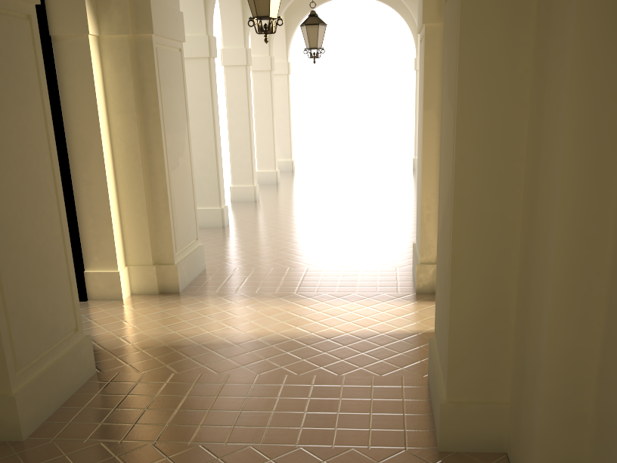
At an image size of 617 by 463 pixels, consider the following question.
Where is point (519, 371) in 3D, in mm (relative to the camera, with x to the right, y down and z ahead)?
(1517, 1001, 4633)

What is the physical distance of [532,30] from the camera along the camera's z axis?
4.51 meters

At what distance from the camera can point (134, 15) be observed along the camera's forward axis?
364 inches

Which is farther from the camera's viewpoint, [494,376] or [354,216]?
[354,216]

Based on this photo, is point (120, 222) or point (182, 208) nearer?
point (120, 222)

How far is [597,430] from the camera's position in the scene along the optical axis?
12.2 ft

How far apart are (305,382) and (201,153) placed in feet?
30.1

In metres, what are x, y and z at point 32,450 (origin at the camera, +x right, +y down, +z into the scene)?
(-2.30, 1.81, 5.36)

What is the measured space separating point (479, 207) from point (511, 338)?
1035 millimetres

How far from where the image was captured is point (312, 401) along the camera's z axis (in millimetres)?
6096

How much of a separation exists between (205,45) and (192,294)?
6585 millimetres

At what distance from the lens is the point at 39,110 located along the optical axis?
6231 millimetres

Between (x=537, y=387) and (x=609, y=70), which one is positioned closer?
(x=609, y=70)

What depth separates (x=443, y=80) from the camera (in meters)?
5.80

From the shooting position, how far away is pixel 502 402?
502 cm

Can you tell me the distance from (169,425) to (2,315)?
1.66 metres

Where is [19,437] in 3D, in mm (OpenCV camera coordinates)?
(-2465, 1749, 5519)

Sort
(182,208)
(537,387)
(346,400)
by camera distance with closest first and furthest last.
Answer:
1. (537,387)
2. (346,400)
3. (182,208)

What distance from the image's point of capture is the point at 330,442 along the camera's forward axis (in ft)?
17.4

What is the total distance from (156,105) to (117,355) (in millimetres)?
3698

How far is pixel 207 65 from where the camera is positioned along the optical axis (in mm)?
14460

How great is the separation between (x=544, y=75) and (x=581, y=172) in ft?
2.61

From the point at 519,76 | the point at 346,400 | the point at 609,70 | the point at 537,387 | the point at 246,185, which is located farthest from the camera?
the point at 246,185
